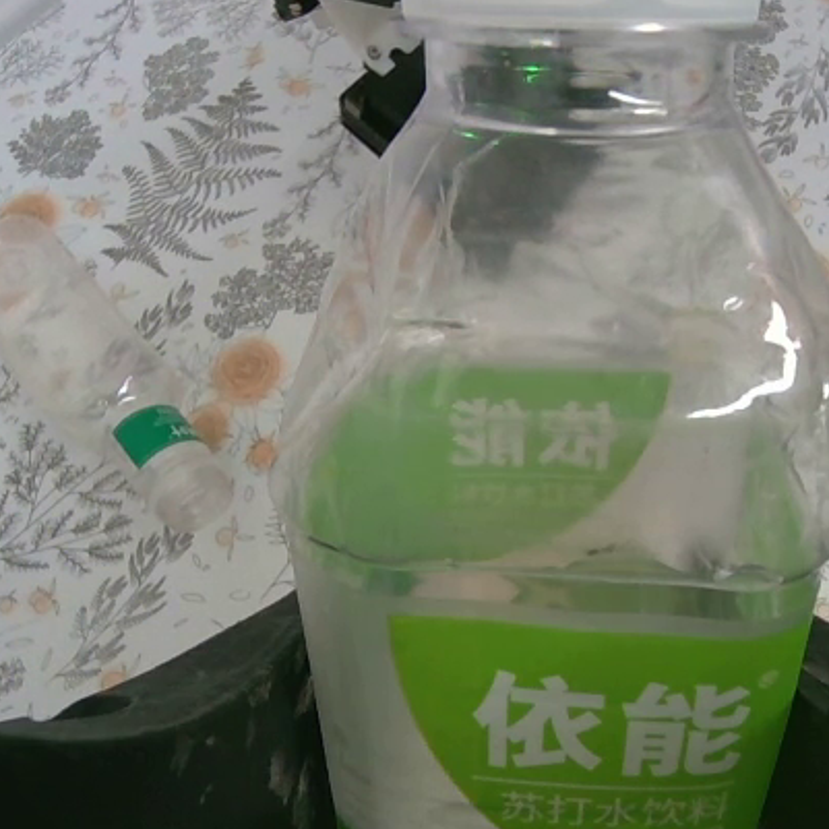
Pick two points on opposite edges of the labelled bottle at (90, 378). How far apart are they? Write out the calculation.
True size: about 6.6 cm
Opposite edges: (50, 414), (140, 335)
Size in pixels = sqrt((140 - 50)^2 + (414 - 335)^2) = 120 px
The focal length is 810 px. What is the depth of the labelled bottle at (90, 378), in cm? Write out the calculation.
Distance = focal length * true size / size in pixels = 810 * 6.6 / 120 = 44.5 cm
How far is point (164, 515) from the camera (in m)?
0.401
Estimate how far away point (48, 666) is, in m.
0.411
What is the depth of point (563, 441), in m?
0.079
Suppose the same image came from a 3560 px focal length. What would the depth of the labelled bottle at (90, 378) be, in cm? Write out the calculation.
Distance = focal length * true size / size in pixels = 3560 * 6.6 / 120 = 195.8 cm
